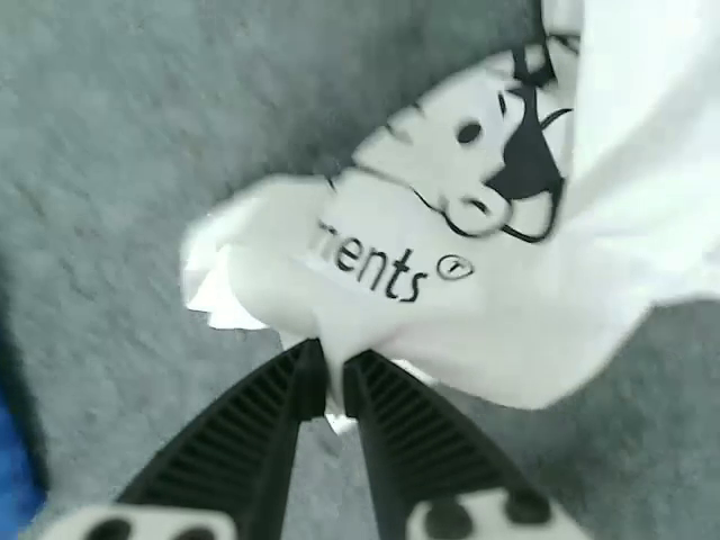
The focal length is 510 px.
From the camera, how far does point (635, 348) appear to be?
0.23m

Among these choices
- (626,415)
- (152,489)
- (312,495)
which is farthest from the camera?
(312,495)

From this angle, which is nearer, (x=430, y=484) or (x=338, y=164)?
(x=430, y=484)

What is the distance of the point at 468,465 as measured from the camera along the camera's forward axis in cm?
8.6

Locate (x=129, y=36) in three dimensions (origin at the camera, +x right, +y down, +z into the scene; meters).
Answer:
(-0.110, -0.113, 0.245)

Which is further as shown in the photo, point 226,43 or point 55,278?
point 55,278

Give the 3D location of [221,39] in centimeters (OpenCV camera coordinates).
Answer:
(-6.4, -10.8, 23.9)

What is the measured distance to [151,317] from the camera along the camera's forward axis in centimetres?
25.7

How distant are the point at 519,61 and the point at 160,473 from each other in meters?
0.19

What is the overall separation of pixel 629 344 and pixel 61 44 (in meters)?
0.30

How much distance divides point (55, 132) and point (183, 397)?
0.15 m

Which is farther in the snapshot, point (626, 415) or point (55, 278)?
point (55, 278)

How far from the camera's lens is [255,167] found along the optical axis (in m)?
0.24

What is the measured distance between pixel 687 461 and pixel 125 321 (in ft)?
0.90

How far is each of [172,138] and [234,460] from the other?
0.651 ft

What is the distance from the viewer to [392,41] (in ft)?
0.75

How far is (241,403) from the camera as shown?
0.341 feet

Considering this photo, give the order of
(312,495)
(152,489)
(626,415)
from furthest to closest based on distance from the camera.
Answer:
(312,495) → (626,415) → (152,489)

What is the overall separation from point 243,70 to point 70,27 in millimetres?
91

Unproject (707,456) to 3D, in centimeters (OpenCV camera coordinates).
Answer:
(15.4, 8.2, 22.4)

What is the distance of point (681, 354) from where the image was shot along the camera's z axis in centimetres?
22.2

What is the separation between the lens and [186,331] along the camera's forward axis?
0.26 metres

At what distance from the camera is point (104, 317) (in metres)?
0.26
